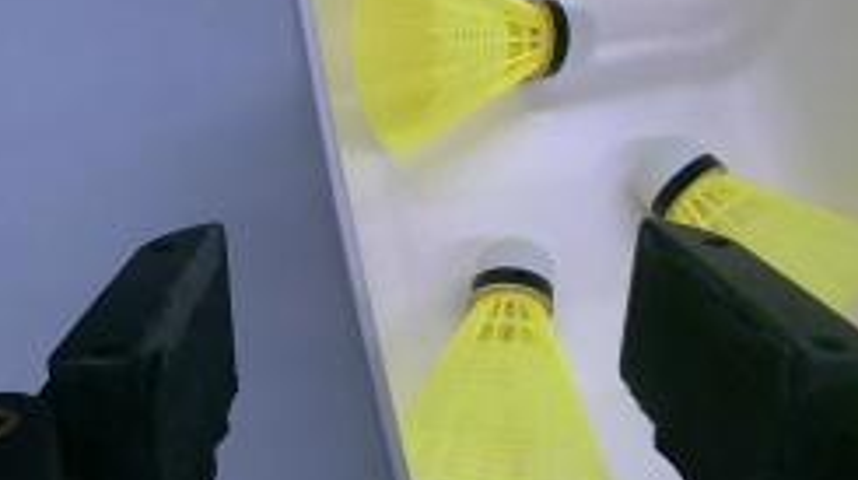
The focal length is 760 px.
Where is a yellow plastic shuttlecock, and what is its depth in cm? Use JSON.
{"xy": [499, 436], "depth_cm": 23.2}
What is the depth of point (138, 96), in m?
0.28
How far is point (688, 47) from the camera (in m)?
0.28
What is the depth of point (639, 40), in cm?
28.2
